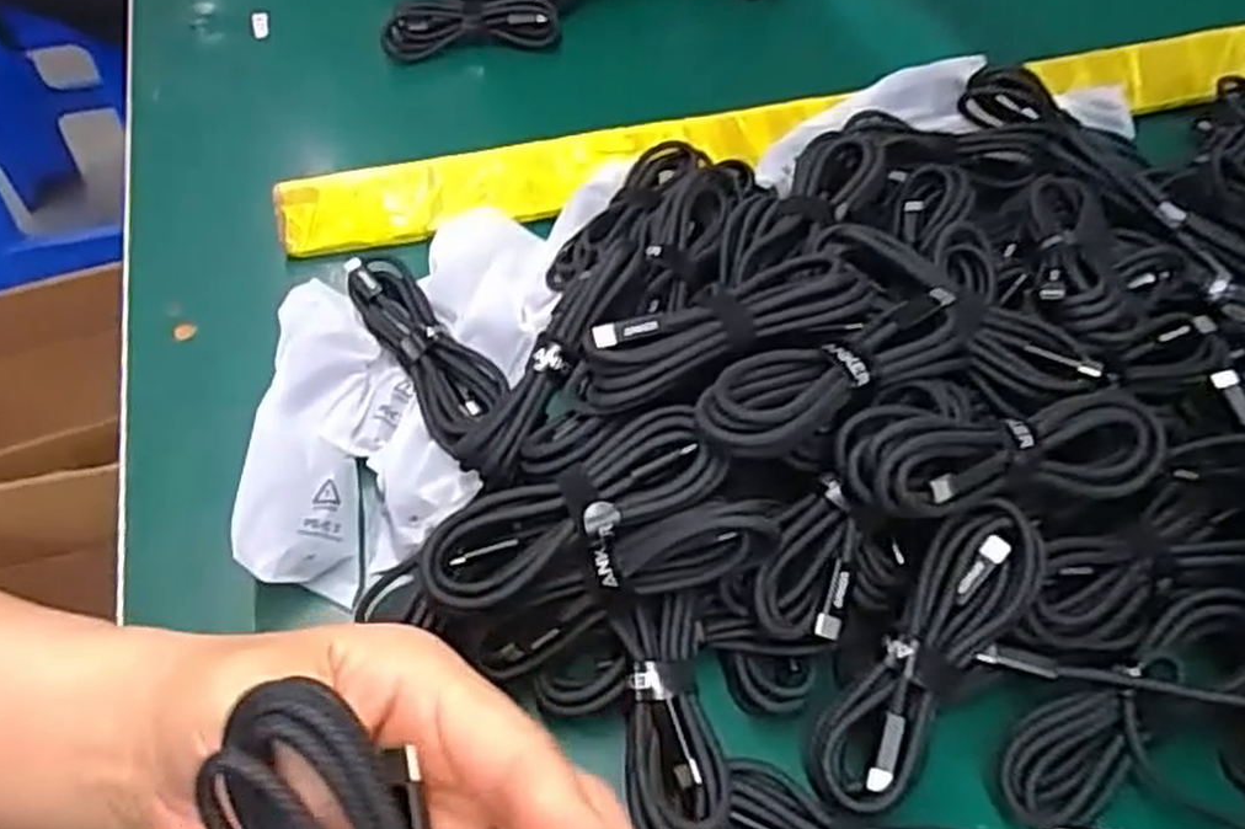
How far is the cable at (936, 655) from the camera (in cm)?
31.3
